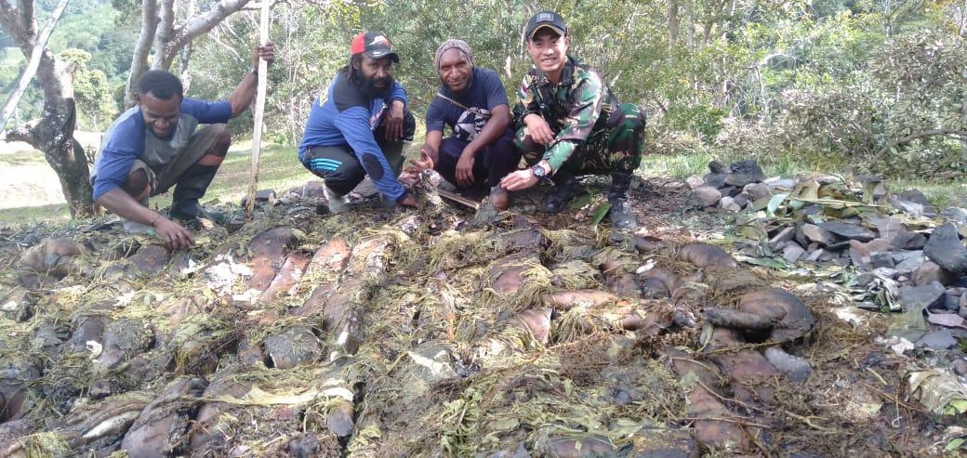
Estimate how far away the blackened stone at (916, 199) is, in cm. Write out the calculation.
Edge pixels: (898, 194), (935, 215)
Actual span ≈ 25.8 cm
Apparent span = √((935 - 898)² + (215 - 194)²) = 43 px
Focal length ≈ 640 px
Depth = focal length × actual span / apparent span = 640 × 25.8 / 43 = 384.0 cm
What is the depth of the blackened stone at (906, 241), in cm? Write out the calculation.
Edge pixels: (890, 240), (926, 240)
Actual span ≈ 18.2 cm
Apparent span = 926 - 890 = 36 px
Depth = focal length × actual span / apparent span = 640 × 18.2 / 36 = 323.6 cm
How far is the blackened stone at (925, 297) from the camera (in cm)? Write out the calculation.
Edge pixels: (900, 301), (945, 291)
Actual span ≈ 19.3 cm
Apparent span = √((945 - 900)² + (301 - 291)²) = 46 px
Depth = focal length × actual span / apparent span = 640 × 19.3 / 46 = 268.5 cm
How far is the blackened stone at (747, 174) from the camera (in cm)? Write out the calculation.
Edge pixels: (725, 181), (764, 173)
Actual span ≈ 29.0 cm
Apparent span = √((764 - 725)² + (181 - 173)²) = 40 px
Depth = focal length × actual span / apparent span = 640 × 29.0 / 40 = 464.0 cm
